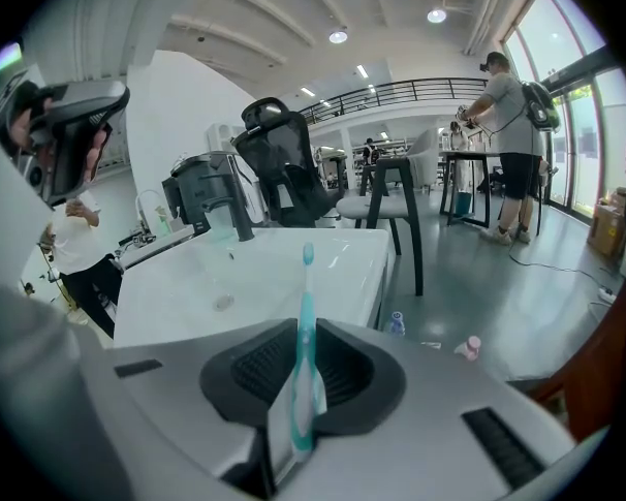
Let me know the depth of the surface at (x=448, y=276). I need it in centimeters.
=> 74.9 cm
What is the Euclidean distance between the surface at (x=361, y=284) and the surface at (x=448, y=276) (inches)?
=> 36.5 in
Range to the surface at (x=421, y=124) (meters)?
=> 3.625 m
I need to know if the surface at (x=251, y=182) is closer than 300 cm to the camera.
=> yep
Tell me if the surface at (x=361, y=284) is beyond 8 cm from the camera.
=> yep
